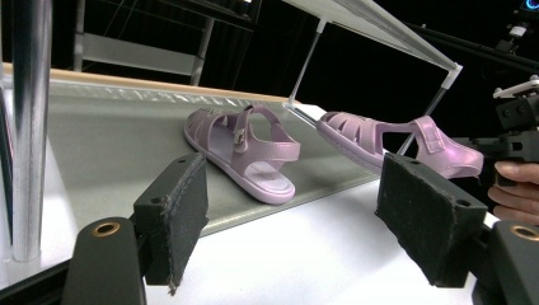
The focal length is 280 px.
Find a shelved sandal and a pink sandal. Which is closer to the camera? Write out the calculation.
Shelved sandal: at (249, 156), depth: about 26.3 cm
Pink sandal: at (352, 132), depth: about 29.2 cm
Depths: 26.3 < 29.2
Closer: shelved sandal
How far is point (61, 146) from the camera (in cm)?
24.4
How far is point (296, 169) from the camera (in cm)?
36.7
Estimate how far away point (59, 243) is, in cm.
17.0
